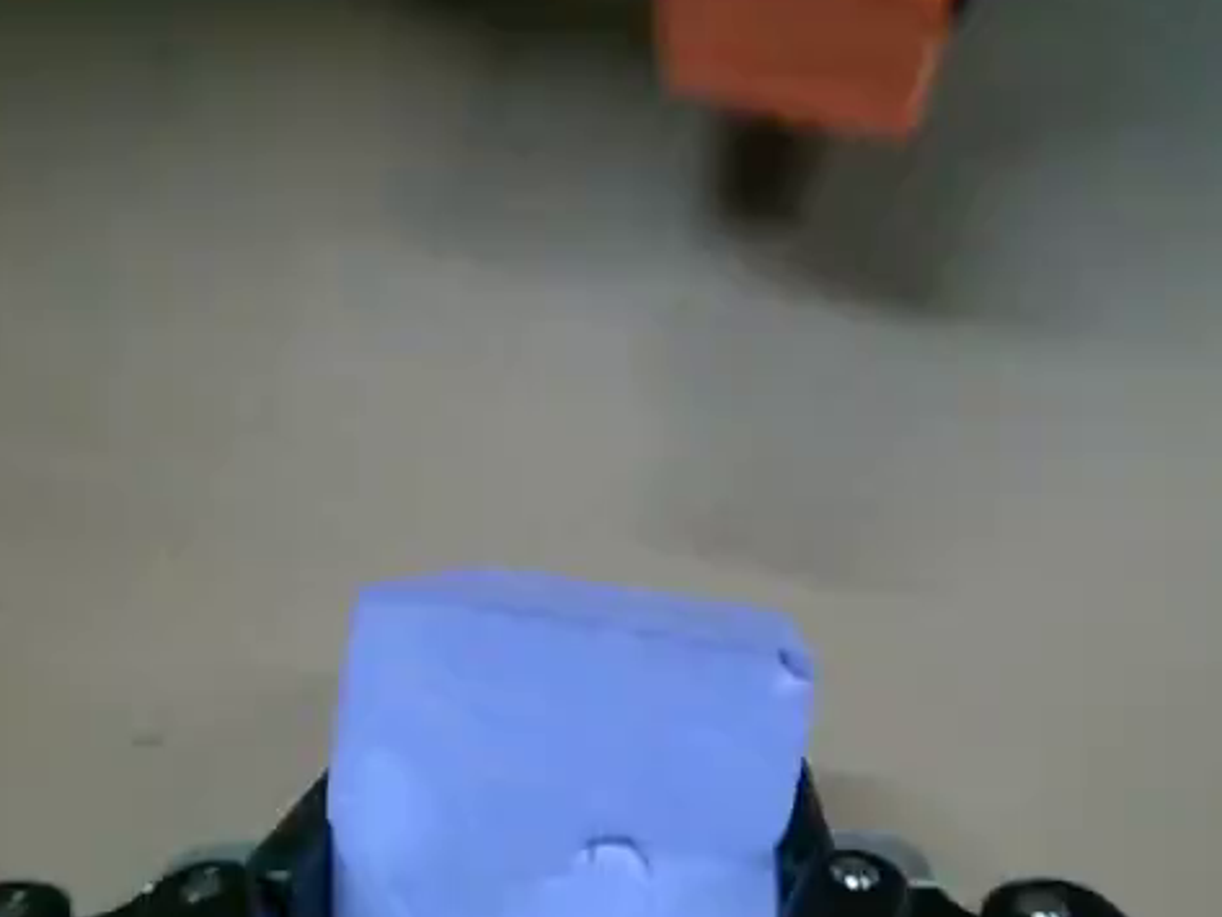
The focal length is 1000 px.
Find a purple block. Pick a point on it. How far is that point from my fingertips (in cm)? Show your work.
Where the fingertips would meet: pixel (576, 770), depth ≈ 15.6 cm
Purple block: pixel (567, 763), depth ≈ 12.9 cm
Forward = object depth - fingertip depth = 12.9 - 15.6 = -2.7 cm
Right of the fingertips ≈ 0.0 cm
Down from the fingertips ≈ -1.0 cm
Straight-line distance = √(forward² + right² + down²) = √((-2.7)² + 0.0² + (-1.0)²) = 2.9 cm
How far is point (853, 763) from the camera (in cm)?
25.4
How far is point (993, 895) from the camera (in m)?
0.105
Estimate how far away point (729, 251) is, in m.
0.279
